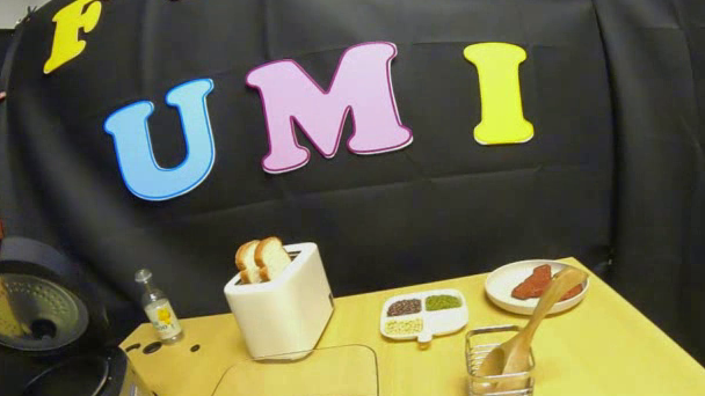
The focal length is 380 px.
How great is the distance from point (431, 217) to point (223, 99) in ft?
2.117

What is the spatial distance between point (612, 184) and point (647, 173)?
0.145m

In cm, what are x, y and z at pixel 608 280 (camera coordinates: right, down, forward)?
(83.1, 27.8, 97.6)

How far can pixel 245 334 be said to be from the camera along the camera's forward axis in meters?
0.615

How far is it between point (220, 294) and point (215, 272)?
0.071 m

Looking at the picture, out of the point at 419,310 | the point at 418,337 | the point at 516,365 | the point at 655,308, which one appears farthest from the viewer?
the point at 655,308

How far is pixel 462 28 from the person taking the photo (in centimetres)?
89.4

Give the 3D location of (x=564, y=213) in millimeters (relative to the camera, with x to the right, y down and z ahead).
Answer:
(607, 31, 952)

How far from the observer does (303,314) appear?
2.065ft

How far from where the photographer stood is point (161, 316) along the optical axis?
74.1 cm

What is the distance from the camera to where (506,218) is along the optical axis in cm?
94.7

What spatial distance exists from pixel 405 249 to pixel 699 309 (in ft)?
2.842

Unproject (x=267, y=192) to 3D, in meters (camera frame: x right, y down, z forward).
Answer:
(-0.214, -0.020, 0.918)

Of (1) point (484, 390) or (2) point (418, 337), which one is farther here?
(2) point (418, 337)

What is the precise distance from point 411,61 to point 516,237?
61.4 centimetres

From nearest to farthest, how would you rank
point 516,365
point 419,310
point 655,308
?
point 516,365
point 419,310
point 655,308

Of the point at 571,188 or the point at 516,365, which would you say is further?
the point at 571,188

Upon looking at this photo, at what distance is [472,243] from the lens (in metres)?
0.949

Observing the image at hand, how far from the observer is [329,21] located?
0.881 metres

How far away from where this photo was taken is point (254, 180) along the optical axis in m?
0.913

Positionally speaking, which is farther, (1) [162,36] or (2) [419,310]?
(1) [162,36]

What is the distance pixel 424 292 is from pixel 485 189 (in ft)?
1.236

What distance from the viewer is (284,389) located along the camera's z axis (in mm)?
450
